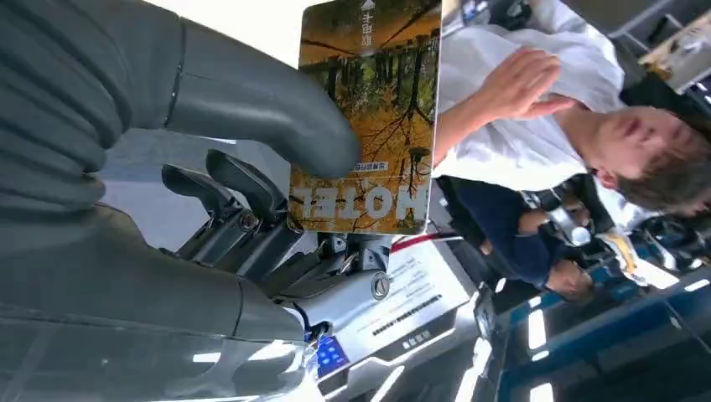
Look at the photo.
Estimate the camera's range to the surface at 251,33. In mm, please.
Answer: 409 millimetres
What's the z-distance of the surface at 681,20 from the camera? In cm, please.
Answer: 201.9 centimetres
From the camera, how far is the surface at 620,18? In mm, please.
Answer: 275 millimetres
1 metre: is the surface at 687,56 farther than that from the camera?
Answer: yep
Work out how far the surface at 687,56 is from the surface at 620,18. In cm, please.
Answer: 262.0 centimetres
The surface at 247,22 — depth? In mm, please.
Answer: 395 millimetres
